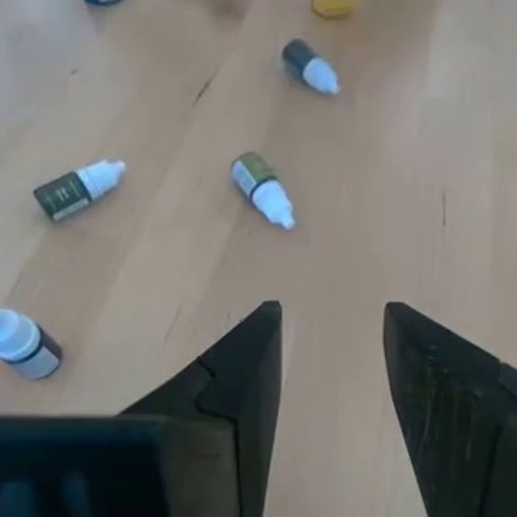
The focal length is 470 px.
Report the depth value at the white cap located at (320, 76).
0.297 m
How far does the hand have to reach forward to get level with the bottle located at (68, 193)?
0.139 m
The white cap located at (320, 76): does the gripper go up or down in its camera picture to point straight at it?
up
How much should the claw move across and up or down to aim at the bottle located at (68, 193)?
left 0.124 m, then up 0.004 m
